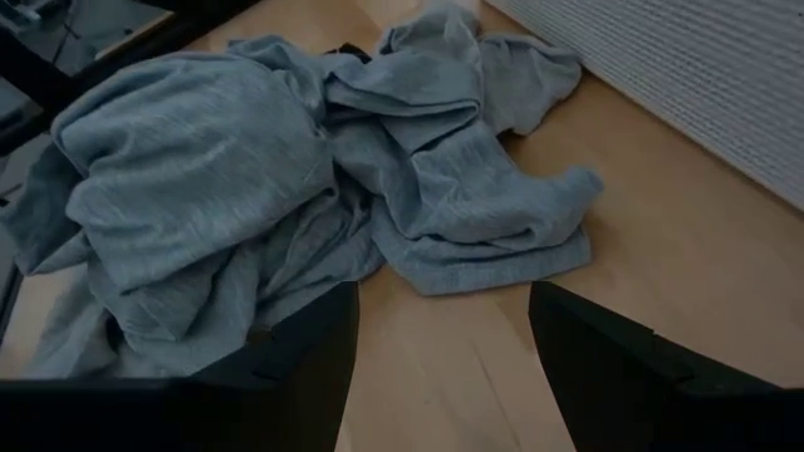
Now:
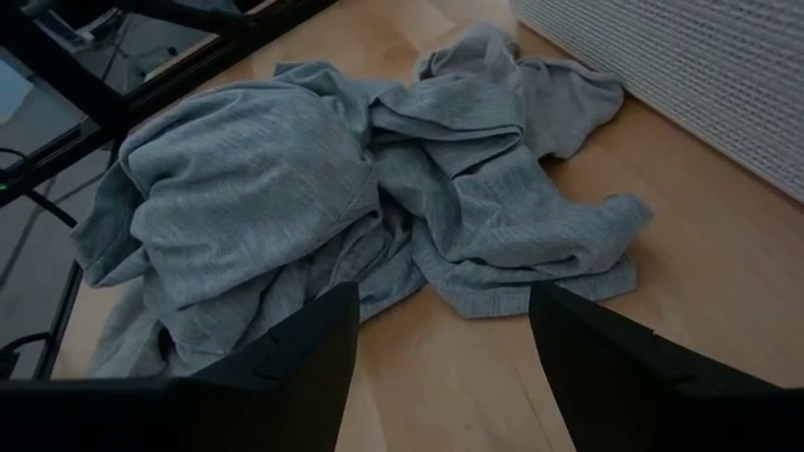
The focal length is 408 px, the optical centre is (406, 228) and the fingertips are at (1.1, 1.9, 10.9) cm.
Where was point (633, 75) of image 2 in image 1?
[590, 51]
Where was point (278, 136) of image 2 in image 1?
[224, 109]
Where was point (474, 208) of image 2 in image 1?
[432, 184]
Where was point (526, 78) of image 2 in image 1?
[485, 53]
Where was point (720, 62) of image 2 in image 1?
[669, 34]
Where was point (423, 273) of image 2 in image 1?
[382, 251]
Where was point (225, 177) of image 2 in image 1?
[168, 153]
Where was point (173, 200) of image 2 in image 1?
[113, 178]
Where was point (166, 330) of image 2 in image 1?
[113, 319]
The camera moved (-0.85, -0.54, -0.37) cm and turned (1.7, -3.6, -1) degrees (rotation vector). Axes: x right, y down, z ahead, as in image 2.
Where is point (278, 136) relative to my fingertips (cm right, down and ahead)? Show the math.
In image 1: (224, 109)
Lens distortion: small
With the camera's turn undone = (224, 109) rotated by (-1.7, 3.6, 1) degrees = (257, 122)
Parallax in x = 257 - 278 = -21 px
Pixels from centre = 257 - 406 = -149 px
Depth = (focal length * move right - pixels from centre * move ahead) / parallax = (408 * (-0.85) - (-149) * (-0.37)) / (-21) = (-346.8 - 55.13) / (-21) = -401.93 / (-21) = 19.1 cm
Right of the camera = (x - centre x) * depth / focal length = (278 - 406) * 19.1 / 408 = -6.0 cm
Down from the camera = (y - centre y) * depth / focal length = (136 - 228) * 19.1 / 408 = -4.3 cm
Offset = (right, down, depth) - fingertips = (-6.0, -4.3, 19.1) - (1.1, 1.9, 10.9) = (-7.1, -6.2, 8.2) cm
Between the fingers? no
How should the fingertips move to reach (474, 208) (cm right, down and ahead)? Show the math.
In image 1: (432, 184)
Lens distortion: small
With the camera's turn undone = (432, 184) rotated by (-1.7, 3.6, 1) degrees = (458, 197)
Parallax in x = 458 - 474 = -16 px
Pixels from centre = 458 - 406 = 52 px
Depth = (focal length * move right - pixels from centre * move ahead) / parallax = (408 * (-0.85) - 52 * (-0.37)) / (-16) = (-346.8 - (-19.24)) / (-16) = -327.56 / (-16) = 20.5 cm
Right of the camera = (x - centre x) * depth / focal length = (474 - 406) * 20.5 / 408 = 3.4 cm
Down from the camera = (y - centre y) * depth / focal length = (208 - 228) * 20.5 / 408 = -1.0 cm
Offset = (right, down, depth) - fingertips = (3.4, -1.0, 20.5) - (1.1, 1.9, 10.9) = (2.3, -2.9, 9.6) cm
Between the fingers? no
